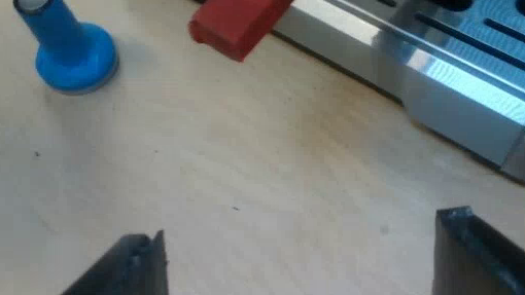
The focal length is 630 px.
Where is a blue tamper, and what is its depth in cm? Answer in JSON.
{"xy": [63, 38], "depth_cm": 37.5}
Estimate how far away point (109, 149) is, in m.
0.387
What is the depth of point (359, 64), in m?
0.361
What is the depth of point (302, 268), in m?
0.345
